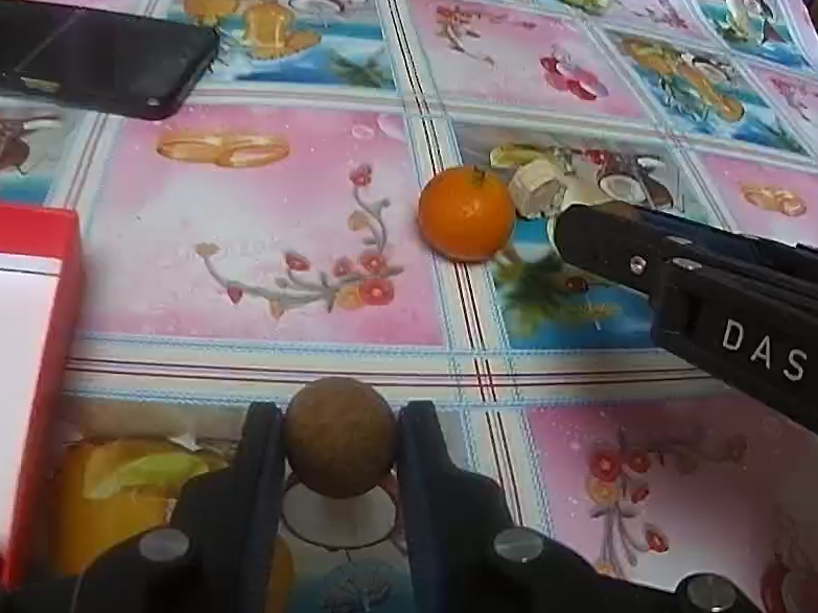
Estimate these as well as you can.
> In the photo, does the brown round fruit at [337, 424] lie right or left of the black phone?
right
> In the frame, which way do you look from the brown round fruit at [337, 424] to find the whole orange at [465, 212]: down or up?
up
> If the brown round fruit at [337, 424] stays put, which way does the whole orange at [465, 212] go to reach it, right or left?
left
> How does the brown round fruit at [337, 424] compare with the whole orange at [465, 212] in distance from the camera? Answer closer or farther.
closer
> Relative to where the black phone is, is the brown round fruit at [337, 424] closer to the lens or farther from it?
closer
